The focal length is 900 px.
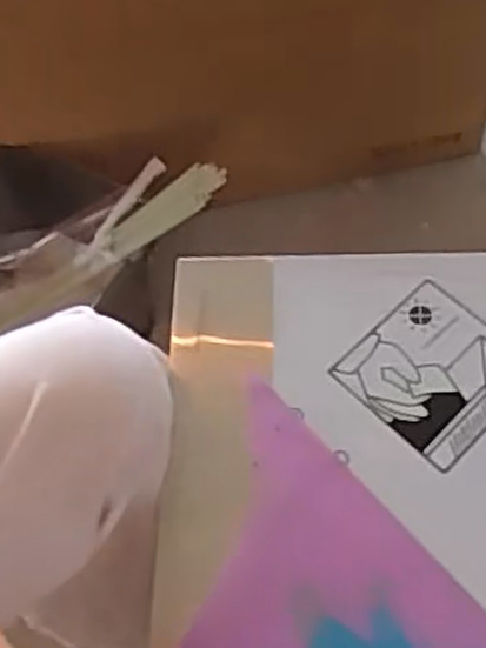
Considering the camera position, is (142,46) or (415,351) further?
(142,46)

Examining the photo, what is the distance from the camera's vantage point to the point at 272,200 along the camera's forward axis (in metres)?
1.186

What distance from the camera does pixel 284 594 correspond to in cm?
48.6

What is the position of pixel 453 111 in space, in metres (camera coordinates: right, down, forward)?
(0.253, -0.256, 1.071)

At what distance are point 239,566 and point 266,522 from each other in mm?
28

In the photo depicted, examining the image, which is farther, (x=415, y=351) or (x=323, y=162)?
(x=323, y=162)

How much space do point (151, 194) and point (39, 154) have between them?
20.1cm

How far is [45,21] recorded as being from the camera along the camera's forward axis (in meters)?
0.894

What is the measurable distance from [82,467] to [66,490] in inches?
0.55

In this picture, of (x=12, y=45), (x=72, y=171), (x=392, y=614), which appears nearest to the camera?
(x=392, y=614)

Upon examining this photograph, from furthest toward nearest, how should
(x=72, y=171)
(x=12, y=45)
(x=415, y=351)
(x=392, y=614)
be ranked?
(x=72, y=171)
(x=12, y=45)
(x=415, y=351)
(x=392, y=614)

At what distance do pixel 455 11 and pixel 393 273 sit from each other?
1.394ft

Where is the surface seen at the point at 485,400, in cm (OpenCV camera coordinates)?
(14.3, 4.5, 53.3)

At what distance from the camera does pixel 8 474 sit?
44.7 cm

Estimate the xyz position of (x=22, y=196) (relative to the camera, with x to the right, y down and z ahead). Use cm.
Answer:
(-26.3, -15.2, 106.6)

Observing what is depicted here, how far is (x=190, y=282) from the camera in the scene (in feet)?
2.006

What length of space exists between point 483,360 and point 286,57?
1.646ft

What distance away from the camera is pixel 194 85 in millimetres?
968

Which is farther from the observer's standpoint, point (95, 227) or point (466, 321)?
point (95, 227)

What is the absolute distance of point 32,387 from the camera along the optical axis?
45.0 cm

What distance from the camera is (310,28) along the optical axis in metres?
0.893

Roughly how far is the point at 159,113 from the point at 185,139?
0.048 meters

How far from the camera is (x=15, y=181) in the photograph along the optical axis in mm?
1053
